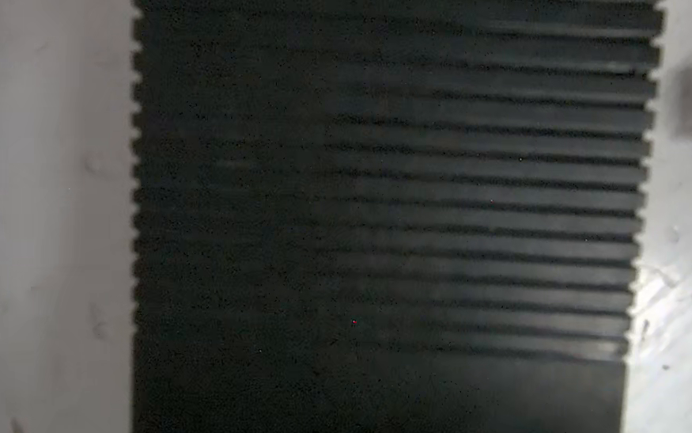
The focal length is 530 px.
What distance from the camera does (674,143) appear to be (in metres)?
0.108

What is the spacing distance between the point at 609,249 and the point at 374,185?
0.031 m

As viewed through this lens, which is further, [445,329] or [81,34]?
[81,34]

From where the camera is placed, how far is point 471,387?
0.069 m

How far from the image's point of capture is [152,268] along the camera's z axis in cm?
7.0

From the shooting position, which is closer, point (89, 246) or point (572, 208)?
point (572, 208)

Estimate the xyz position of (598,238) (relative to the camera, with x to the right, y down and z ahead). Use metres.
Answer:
(0.032, 0.003, 0.067)

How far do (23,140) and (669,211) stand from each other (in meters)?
0.134

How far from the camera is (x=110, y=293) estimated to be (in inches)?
4.45

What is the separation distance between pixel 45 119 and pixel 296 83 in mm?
69

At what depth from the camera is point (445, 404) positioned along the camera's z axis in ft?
0.229

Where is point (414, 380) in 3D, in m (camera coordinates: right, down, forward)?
(0.009, 0.020, 0.070)

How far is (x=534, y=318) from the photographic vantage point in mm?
68

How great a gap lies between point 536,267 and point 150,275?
4.9 centimetres

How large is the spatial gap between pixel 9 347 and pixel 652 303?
0.136 metres

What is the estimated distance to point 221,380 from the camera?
0.071 m

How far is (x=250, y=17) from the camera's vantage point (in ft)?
0.217

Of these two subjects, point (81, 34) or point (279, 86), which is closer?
point (279, 86)

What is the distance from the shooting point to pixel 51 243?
0.112 meters

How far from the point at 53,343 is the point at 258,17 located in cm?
8.5

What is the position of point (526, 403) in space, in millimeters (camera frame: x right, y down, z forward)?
(23, 22, 69)
